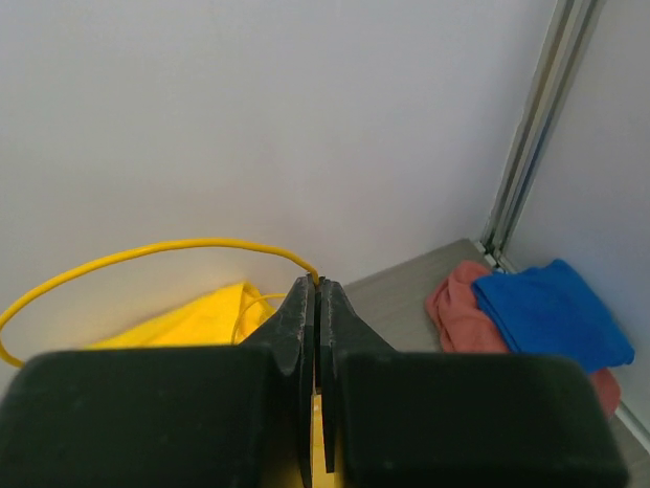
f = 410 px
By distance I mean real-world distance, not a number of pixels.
The straight-line distance between the spot at pixel 184,92 and the spot at pixel 412,257 is 43.0 cm.
The actual distance between the spot at pixel 113,313 and the spot at pixel 93,233 is close to 13.3 cm.
The spot at pixel 592,32 lies at roughly 40.4 cm from the camera.
The estimated distance from the spot at pixel 592,32 to the spot at pixel 577,164 is 14.3 cm.
The distance between the lens and the spot at pixel 184,92 is 33.7 cm.
Seen from the camera, the spot at pixel 113,313 lies at a depth of 49.0 cm.
